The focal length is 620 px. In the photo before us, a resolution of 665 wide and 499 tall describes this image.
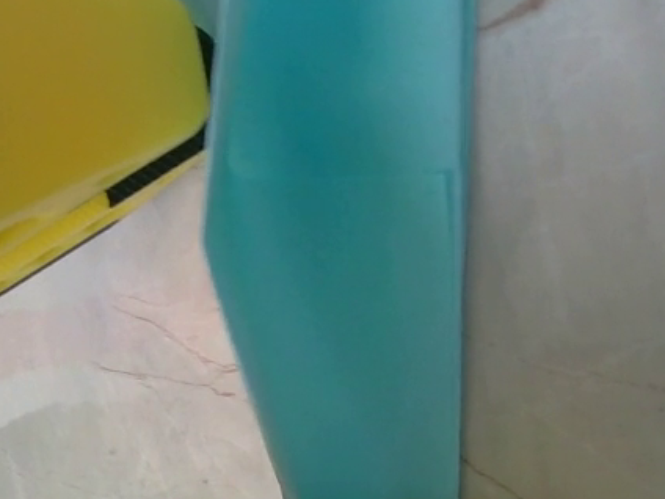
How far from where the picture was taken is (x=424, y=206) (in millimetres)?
87

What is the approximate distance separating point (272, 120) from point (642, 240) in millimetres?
55

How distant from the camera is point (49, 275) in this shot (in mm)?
177

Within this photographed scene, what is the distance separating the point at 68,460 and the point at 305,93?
147mm

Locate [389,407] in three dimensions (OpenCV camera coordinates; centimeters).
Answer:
(0.9, 2.4, 9.4)

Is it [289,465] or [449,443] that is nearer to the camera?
[449,443]

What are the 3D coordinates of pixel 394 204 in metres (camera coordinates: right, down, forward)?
(0.009, -0.006, 0.089)

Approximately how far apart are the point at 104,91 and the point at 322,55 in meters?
0.039

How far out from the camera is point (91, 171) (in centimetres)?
6.1

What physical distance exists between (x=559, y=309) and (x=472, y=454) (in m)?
0.025

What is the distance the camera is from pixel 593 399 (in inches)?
2.97

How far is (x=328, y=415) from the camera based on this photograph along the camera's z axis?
0.101 meters

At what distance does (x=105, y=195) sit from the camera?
0.083 m

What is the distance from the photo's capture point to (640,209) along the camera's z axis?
7.1cm

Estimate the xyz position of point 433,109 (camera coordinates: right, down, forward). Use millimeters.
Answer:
(13, -19, 84)

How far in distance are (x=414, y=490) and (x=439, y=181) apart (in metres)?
0.047

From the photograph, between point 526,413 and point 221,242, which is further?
point 221,242

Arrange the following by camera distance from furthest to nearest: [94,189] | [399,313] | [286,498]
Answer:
1. [286,498]
2. [399,313]
3. [94,189]

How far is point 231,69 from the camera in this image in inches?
3.93

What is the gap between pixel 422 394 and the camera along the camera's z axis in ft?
0.296

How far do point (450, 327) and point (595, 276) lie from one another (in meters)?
0.020

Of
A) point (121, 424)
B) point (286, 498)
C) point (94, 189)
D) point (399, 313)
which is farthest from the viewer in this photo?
point (121, 424)
